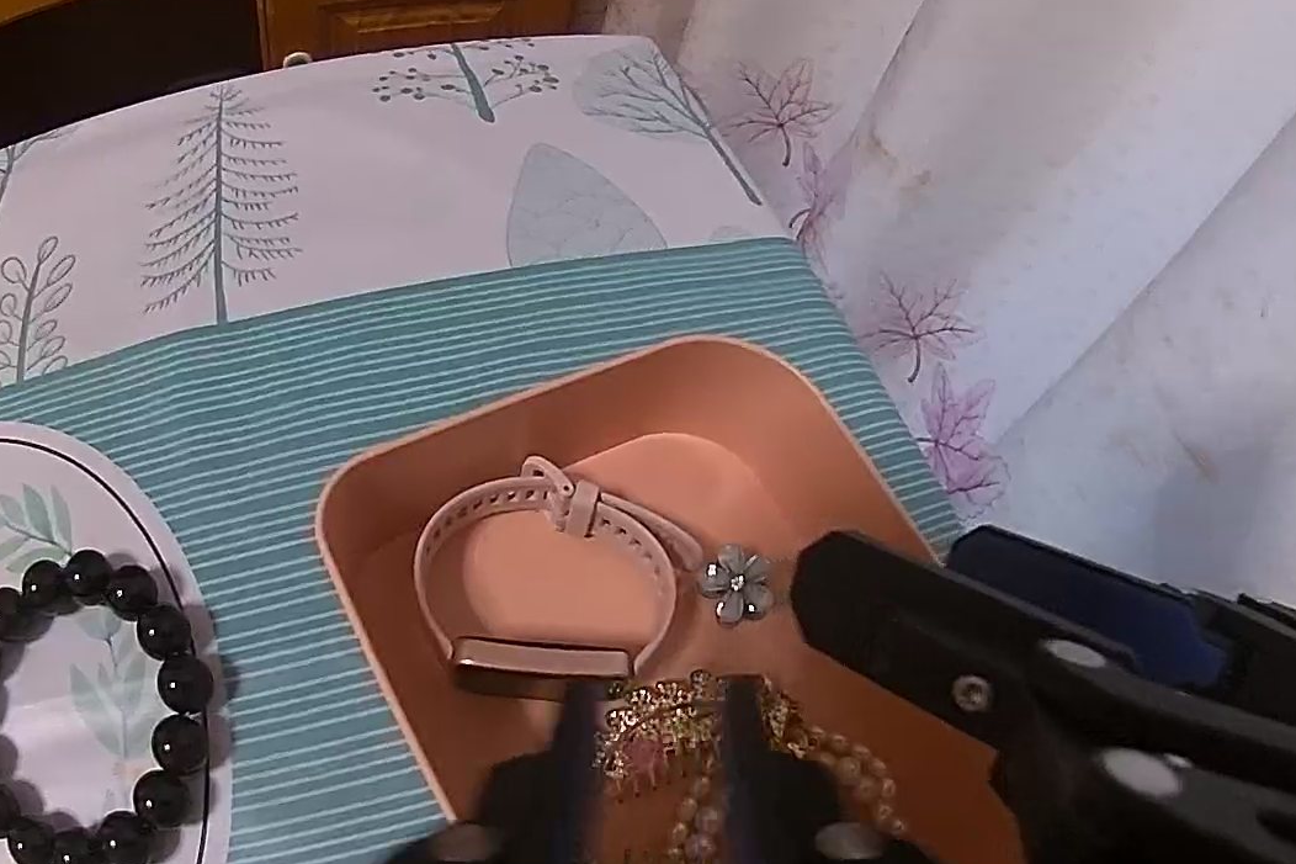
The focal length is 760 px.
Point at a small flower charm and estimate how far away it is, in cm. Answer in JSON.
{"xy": [733, 579], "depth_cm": 20.1}
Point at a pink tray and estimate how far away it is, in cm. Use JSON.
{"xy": [706, 430], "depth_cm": 23.1}
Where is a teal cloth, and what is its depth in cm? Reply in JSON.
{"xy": [234, 424], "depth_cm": 20.2}
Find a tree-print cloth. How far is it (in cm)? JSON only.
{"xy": [234, 285], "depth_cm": 22.4}
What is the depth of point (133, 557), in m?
0.176
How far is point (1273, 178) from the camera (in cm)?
18.8
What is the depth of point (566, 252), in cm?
26.3
